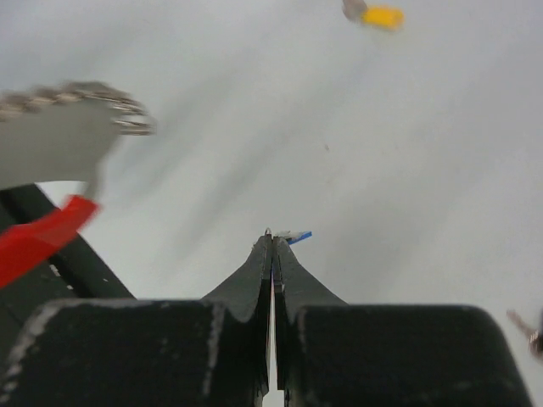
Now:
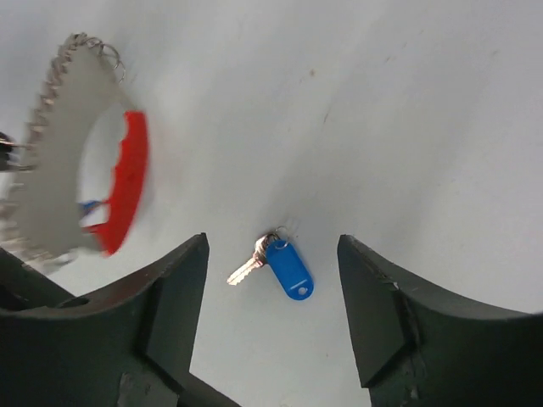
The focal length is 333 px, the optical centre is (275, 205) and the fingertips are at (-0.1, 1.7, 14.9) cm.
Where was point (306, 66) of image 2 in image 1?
[324, 142]
